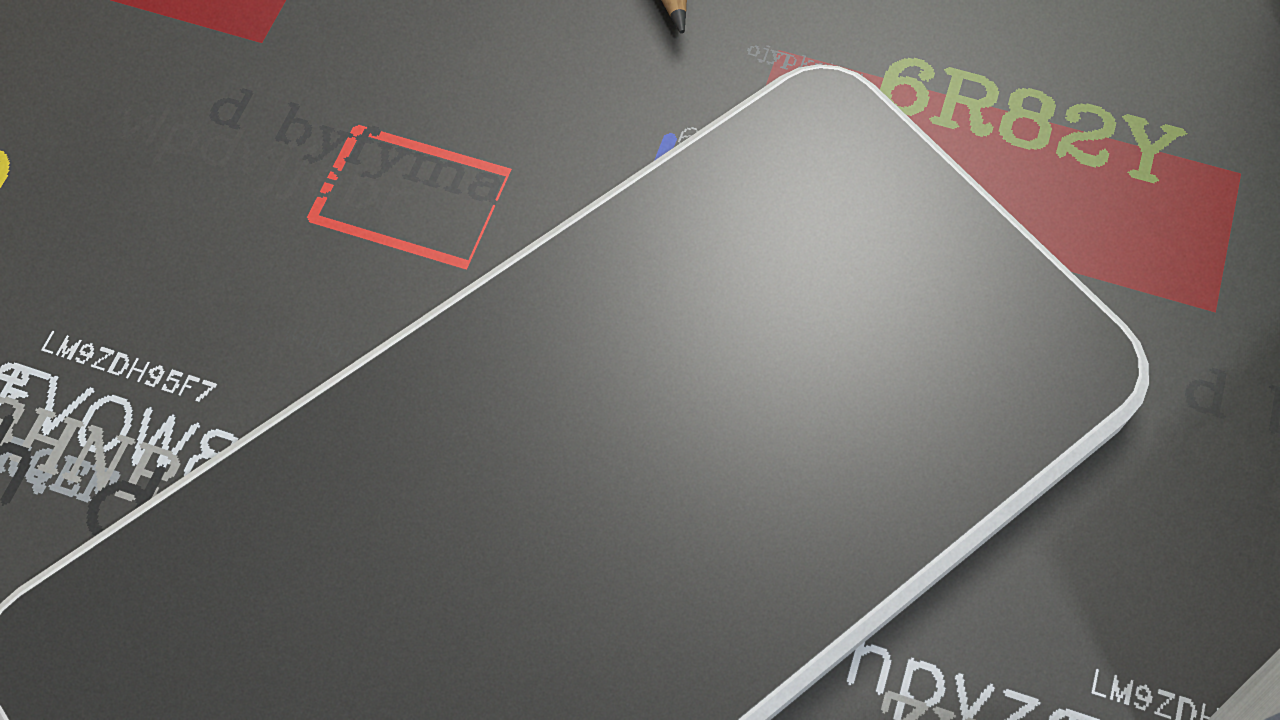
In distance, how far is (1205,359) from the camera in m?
0.206

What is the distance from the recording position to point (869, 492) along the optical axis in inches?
7.43

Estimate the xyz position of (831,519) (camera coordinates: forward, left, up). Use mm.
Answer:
(187, -26, -22)

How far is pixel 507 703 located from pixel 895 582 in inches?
2.13

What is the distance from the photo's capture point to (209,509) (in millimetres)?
189

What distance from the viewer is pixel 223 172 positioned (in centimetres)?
22.1

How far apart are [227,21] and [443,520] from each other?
0.103 m

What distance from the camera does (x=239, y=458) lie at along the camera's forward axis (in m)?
0.192

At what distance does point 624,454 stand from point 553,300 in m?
0.027

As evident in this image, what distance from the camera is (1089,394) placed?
195 mm

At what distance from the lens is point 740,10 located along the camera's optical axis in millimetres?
234

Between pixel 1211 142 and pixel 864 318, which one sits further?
pixel 1211 142

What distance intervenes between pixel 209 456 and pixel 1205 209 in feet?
0.522

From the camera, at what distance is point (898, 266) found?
0.204m

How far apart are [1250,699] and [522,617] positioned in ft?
0.304

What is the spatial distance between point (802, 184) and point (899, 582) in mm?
64

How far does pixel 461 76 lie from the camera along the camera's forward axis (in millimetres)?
229

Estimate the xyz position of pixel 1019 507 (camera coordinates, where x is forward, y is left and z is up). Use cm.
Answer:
(18.9, -5.3, -2.1)

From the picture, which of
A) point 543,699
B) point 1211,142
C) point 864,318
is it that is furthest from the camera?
point 1211,142

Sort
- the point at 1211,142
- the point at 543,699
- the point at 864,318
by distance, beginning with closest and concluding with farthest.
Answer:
the point at 543,699, the point at 864,318, the point at 1211,142

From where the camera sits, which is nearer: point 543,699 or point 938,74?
point 543,699

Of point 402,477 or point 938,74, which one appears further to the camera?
point 938,74

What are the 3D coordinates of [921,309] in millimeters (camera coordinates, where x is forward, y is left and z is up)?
(201, -42, 7)
